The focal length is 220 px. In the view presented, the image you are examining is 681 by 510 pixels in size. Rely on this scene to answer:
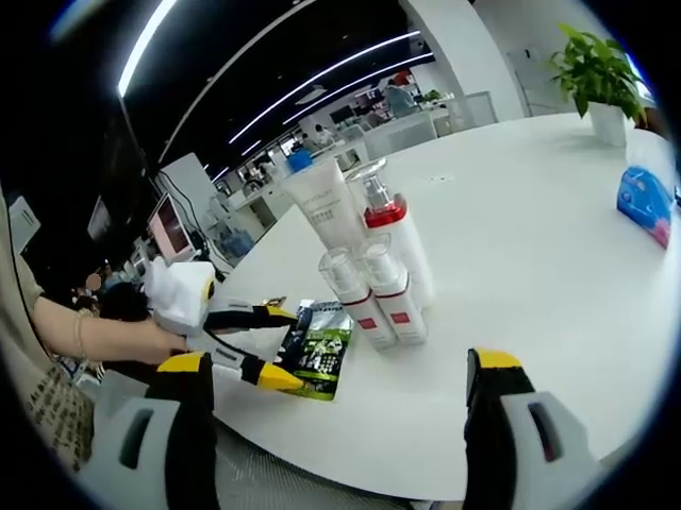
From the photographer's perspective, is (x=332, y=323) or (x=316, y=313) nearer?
(x=332, y=323)

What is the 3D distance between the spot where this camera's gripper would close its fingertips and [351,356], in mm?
124

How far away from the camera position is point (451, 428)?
0.119m

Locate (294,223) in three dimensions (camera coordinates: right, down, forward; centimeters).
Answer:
(-16.2, -11.3, 80.4)

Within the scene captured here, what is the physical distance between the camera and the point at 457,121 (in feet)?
4.558

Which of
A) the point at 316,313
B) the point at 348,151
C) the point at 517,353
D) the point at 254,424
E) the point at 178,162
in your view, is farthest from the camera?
the point at 178,162

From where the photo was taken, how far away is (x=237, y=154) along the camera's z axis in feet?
15.968

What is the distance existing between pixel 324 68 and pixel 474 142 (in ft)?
14.433

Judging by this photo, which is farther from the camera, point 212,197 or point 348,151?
point 212,197

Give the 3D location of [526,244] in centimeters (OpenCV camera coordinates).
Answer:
(24.3, -1.2, 21.5)

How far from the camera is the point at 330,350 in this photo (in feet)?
0.835

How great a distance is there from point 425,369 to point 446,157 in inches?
26.22

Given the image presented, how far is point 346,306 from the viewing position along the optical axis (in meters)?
0.191

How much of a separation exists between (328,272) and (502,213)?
30.4 centimetres

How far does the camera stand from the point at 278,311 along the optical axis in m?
0.298

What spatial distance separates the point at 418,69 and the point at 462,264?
5.564 meters

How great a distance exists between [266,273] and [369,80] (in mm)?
5603

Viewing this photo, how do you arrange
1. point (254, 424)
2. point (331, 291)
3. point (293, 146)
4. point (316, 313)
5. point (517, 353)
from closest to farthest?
point (517, 353) → point (254, 424) → point (316, 313) → point (331, 291) → point (293, 146)

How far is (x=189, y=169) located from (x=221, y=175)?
147.3cm

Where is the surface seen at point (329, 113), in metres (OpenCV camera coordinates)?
(-0.235, -3.593, 4.874)

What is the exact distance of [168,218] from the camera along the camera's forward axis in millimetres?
626

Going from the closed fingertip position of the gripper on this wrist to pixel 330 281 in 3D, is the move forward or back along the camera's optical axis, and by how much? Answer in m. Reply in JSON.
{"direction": "forward", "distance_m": 0.053}

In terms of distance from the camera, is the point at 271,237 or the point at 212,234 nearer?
the point at 271,237

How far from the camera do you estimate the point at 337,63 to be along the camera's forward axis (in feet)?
10.736

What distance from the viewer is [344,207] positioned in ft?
0.664

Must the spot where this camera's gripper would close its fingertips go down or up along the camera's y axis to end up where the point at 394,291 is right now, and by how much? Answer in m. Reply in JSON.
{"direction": "up", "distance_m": 0.027}

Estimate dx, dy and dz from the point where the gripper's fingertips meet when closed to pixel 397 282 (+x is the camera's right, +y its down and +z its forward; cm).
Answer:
(3.3, -3.4, 3.7)
